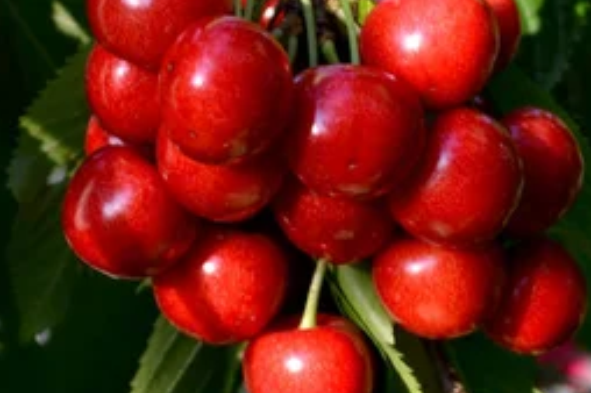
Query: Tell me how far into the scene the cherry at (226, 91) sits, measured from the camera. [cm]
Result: approx. 39.2 cm
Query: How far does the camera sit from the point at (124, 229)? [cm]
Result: approx. 41.7 cm
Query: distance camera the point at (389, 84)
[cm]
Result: approx. 40.9 cm
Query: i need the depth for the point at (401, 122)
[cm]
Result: approx. 40.7 cm
